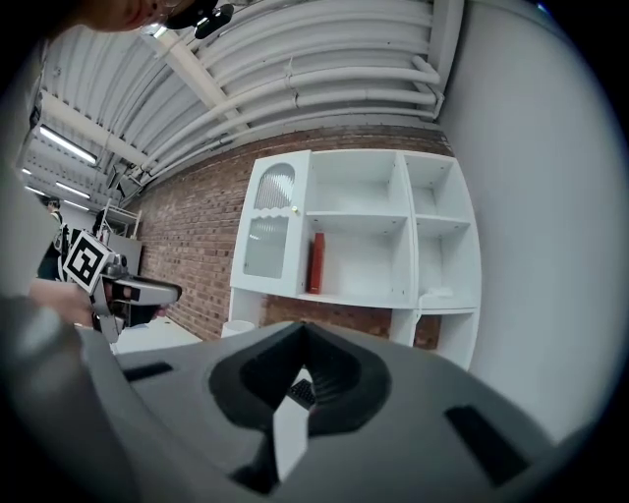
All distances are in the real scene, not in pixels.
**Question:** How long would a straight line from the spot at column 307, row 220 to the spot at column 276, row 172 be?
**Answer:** 28.8 cm.

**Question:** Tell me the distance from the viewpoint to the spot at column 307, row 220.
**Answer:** 58.9 cm.

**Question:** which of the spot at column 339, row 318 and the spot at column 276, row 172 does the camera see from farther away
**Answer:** The spot at column 339, row 318.

